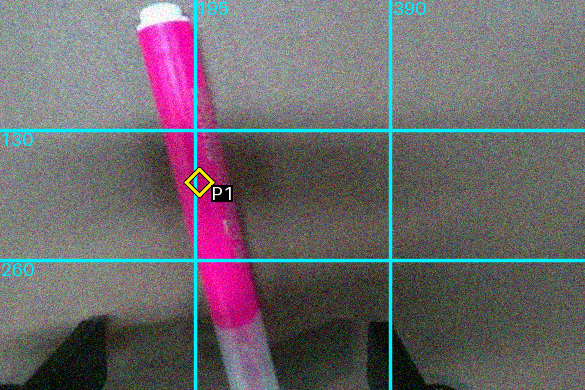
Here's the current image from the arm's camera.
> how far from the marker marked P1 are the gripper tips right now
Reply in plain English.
approx 6.8 cm
